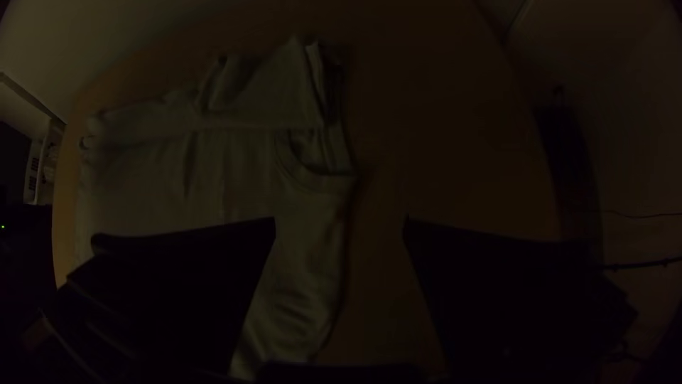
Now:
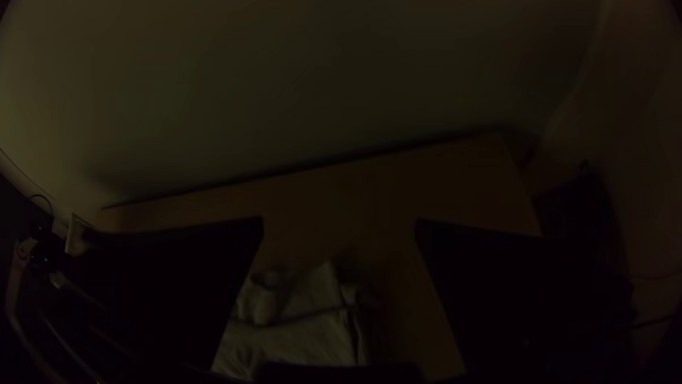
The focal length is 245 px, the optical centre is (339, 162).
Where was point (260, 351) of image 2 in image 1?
[211, 140]
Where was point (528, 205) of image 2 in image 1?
[488, 31]
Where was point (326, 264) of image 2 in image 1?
[292, 43]
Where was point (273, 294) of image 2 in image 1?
[236, 71]
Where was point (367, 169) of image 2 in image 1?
out of view
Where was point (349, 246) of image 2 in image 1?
[316, 34]
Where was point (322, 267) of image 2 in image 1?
[288, 48]
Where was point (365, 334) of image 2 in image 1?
[326, 96]
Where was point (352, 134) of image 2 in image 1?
out of view
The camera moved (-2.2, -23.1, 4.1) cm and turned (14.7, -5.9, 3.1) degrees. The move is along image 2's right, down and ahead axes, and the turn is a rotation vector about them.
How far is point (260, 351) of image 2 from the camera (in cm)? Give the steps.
Same point in image 1: (211, 140)
Lens distortion: too large to triangulate
Estimated depth ≈ 27.5 cm
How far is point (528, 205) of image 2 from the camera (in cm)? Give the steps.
Same point in image 1: (488, 31)
Lens distortion: too large to triangulate
Estimated depth ≈ 31.1 cm
